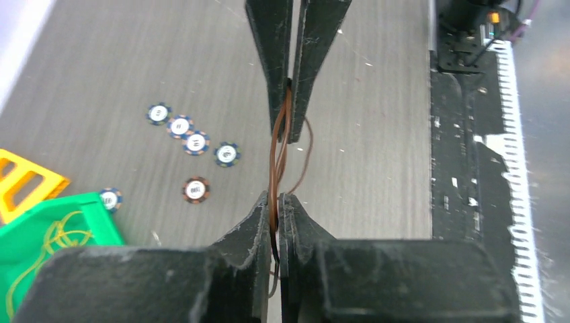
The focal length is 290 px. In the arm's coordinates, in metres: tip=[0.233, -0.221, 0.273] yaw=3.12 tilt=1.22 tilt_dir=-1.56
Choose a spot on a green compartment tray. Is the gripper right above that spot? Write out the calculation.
Green compartment tray: at (24, 232)
Going straight down, the gripper lands at: (297, 240)
Gap right in the image ≈ -0.341 m
Gap up in the image ≈ 0.006 m
Image right, in the arm's axes = (cos(yaw), sin(yaw)) = (cos(3.12), sin(3.12)) = (-1.000, 0.022)
Image up, in the arm's axes = (-sin(yaw), cos(yaw)) = (-0.022, -1.000)
Move = gap right × image right + gap up × image up = -0.341 × (-1.000, 0.022) + 0.006 × (-0.022, -1.000) = (0.341, -0.014) m
Target = tip + move = (0.233, -0.221) + (0.341, -0.014) = (0.574, -0.235) m
Length of the move = √(0.341² + (-0.014)²) = 0.341 m
Lined up (within 0.02 m)? 0.341 ≥ 0.02, so no
